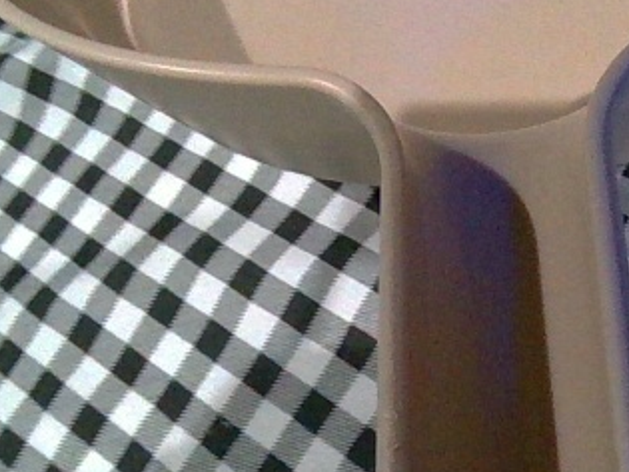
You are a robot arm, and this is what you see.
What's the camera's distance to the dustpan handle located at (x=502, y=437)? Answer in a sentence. The dustpan handle located at (x=502, y=437) has a depth from the camera of 9.1 cm.
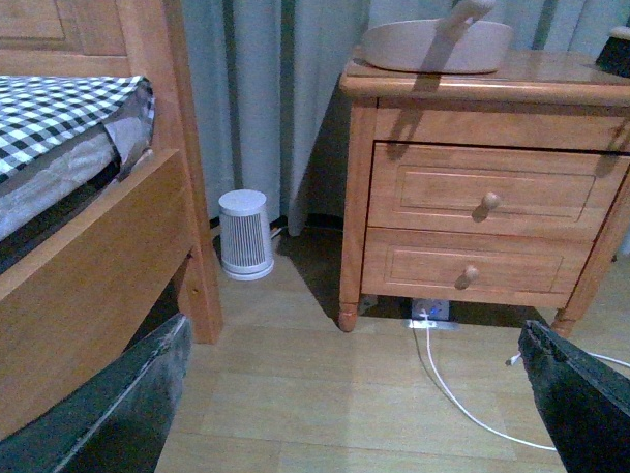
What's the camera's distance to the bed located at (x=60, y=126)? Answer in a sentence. The bed located at (x=60, y=126) has a depth from the camera of 37.9 cm.
